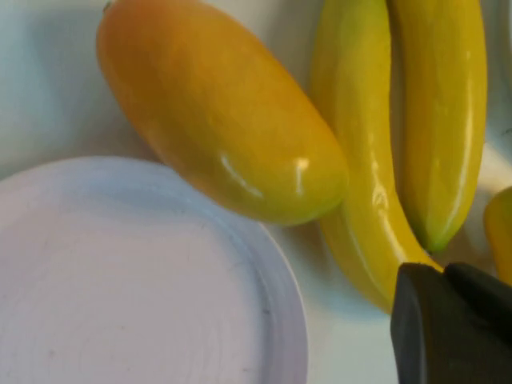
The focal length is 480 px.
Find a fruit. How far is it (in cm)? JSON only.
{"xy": [222, 114], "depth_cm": 17.6}
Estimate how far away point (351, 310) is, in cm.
26.4
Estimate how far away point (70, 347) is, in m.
0.23
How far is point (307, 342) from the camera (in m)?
0.24
